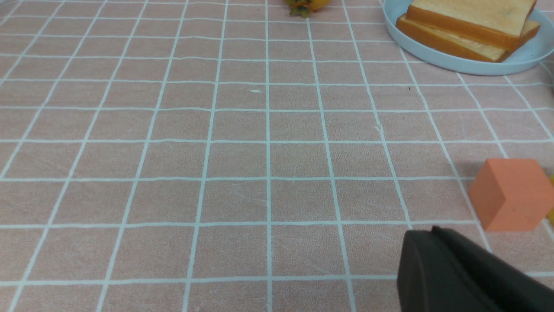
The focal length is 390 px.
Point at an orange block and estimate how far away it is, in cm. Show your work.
Position in the image: (507, 195)
Opposite edges: (510, 158), (510, 231)
Span in the image = 231 - 158 = 73 px
True span ≈ 4.9 cm
Distance from the camera = focal length * true span / span in the image = 390 * 4.9 / 73 = 26.2 cm
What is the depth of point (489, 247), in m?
0.259
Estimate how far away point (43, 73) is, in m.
0.363
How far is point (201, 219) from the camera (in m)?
0.263
